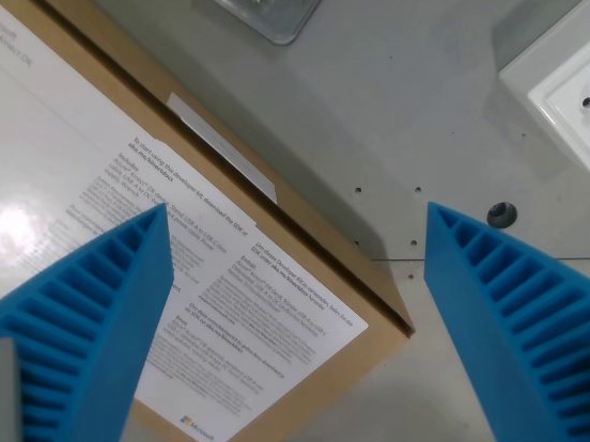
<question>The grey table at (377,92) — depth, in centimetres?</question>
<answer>36.4</answer>
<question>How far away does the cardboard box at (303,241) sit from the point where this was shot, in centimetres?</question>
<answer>33.9</answer>
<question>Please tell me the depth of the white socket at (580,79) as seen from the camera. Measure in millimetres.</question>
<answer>312</answer>
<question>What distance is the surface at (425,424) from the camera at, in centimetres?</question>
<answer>47.5</answer>
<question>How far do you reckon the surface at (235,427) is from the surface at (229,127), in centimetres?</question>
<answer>18.1</answer>
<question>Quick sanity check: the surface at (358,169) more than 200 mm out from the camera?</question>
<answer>yes</answer>
